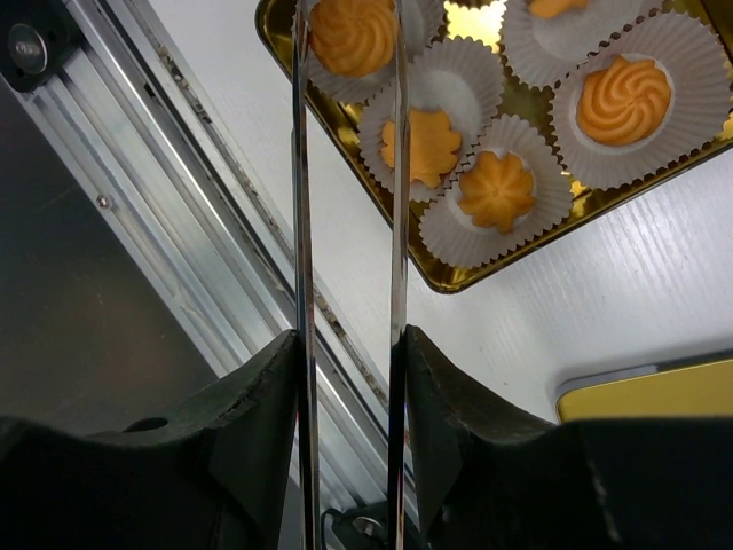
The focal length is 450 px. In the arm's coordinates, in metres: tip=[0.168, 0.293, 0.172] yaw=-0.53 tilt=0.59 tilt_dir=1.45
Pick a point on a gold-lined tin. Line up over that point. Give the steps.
Gold-lined tin: pixel (454, 276)
Spot straight below the gripper: (412, 248)
Gap right in the image ≈ 0.022 m
Gap up in the image ≈ -0.015 m
Image right, in the arm's axes = (cos(yaw), sin(yaw)) = (cos(-0.53), sin(-0.53)) = (0.863, -0.506)
Image up, in the arm's axes = (-sin(yaw), cos(yaw)) = (0.506, 0.863)
Move = gap right × image right + gap up × image up = 0.022 × (0.863, -0.506) + (-0.015) × (0.506, 0.863) = (0.011, -0.024) m
Goal = tip + move = (0.168, 0.293) + (0.011, -0.024) = (0.179, 0.269) m
Length of the move = √(0.011² + (-0.024)²) = 0.026 m
Lined up before the move (within 0.02 m)? 0.026 ≥ 0.02, so no
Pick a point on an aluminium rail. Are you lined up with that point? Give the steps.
Aluminium rail: pixel (149, 229)
Spot straight below the gripper: (412, 248)
Gap right in the image ≈ -0.205 m
Gap up in the image ≈ -0.006 m (as if seen from straight overhead; perspective puts the point's pixel above the landing spot)
Image right, in the arm's axes = (cos(yaw), sin(yaw)) = (cos(-0.53), sin(-0.53)) = (0.863, -0.506)
Image up, in the arm's axes = (-sin(yaw), cos(yaw)) = (0.506, 0.863)
Move = gap right × image right + gap up × image up = -0.205 × (0.863, -0.506) + (-0.006) × (0.506, 0.863) = (-0.180, 0.099) m
Goal = tip + move = (0.168, 0.293) + (-0.180, 0.099) = (-0.012, 0.392) m
Length of the move = √((-0.180)² + 0.099²) = 0.205 m
Lined up (within 0.02 m)? 0.205 ≥ 0.02, so no
